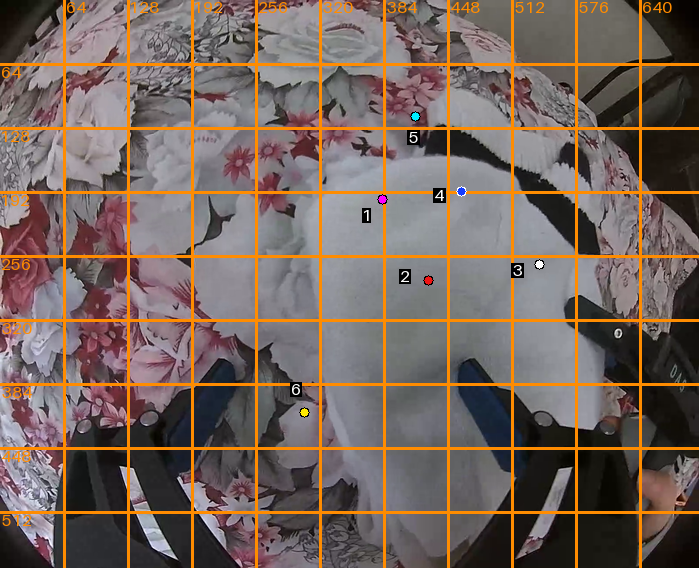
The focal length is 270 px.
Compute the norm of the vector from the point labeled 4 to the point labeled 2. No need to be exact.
39 mm
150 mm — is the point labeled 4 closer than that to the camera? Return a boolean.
true
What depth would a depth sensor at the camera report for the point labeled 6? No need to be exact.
110 mm
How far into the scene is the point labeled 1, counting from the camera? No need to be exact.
88 mm
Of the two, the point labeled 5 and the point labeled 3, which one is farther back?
the point labeled 5
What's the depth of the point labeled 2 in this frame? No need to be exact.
93 mm
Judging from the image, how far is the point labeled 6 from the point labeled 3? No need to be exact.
137 mm
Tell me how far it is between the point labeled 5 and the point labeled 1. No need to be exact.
89 mm
